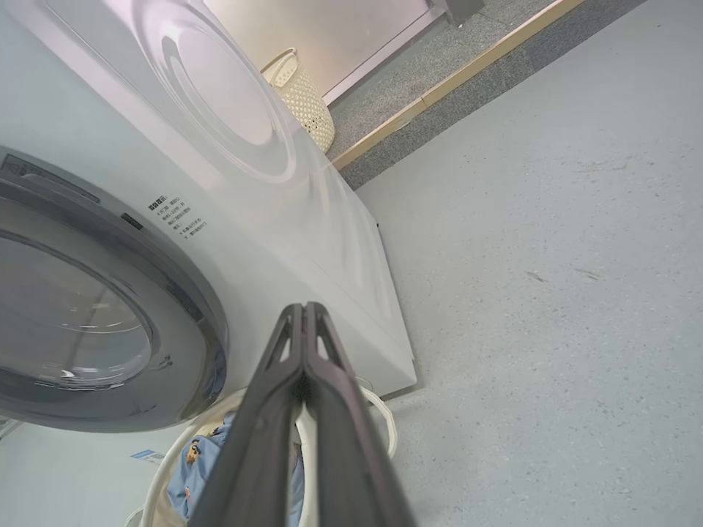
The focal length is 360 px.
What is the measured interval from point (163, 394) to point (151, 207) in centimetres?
27.6

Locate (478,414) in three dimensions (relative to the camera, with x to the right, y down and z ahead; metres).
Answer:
(0.179, 0.217, 0.540)

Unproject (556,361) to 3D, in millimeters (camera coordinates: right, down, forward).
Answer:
(280, 135, 531)

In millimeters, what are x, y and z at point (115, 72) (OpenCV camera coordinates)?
(-190, -155, 263)

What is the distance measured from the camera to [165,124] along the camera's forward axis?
0.963ft

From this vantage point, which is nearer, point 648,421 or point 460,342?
point 648,421

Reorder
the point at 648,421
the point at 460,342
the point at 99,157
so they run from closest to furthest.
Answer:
the point at 99,157 < the point at 648,421 < the point at 460,342

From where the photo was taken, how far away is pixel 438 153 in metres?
0.981

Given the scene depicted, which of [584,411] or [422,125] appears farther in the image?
[422,125]

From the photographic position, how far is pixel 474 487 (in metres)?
0.485

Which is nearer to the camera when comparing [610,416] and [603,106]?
[610,416]

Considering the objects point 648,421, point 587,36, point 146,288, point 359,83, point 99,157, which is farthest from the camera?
point 359,83

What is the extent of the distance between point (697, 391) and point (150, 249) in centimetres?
60.4

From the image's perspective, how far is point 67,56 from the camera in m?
0.230

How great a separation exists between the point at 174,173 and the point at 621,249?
0.624 meters

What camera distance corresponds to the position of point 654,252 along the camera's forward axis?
21.65 inches

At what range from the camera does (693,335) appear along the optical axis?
0.466 m

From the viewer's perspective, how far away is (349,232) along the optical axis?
0.648 metres

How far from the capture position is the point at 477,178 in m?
0.842

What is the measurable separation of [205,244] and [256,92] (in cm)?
31.3

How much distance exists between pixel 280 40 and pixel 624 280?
42.29 inches

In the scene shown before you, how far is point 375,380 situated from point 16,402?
53.7 centimetres

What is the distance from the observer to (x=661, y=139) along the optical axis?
65.0 centimetres
